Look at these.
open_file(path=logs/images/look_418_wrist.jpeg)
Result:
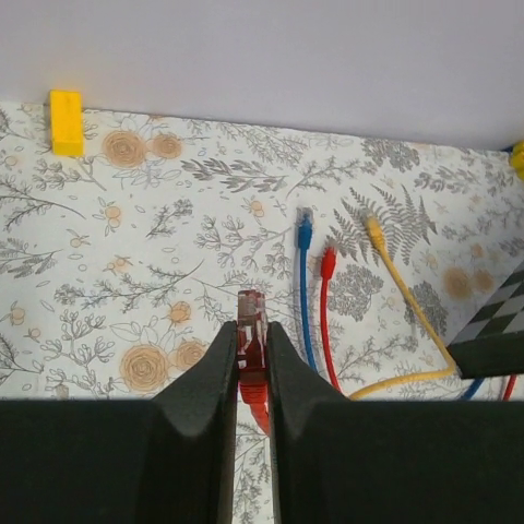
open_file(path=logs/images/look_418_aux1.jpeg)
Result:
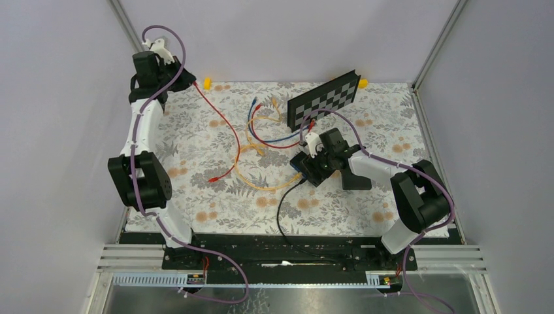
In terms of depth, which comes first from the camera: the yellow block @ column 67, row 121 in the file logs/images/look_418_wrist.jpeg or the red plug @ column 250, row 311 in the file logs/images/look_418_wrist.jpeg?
red plug
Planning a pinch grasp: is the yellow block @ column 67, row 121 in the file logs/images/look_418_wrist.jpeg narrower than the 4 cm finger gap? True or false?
true
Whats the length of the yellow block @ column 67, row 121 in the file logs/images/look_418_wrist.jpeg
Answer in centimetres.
6
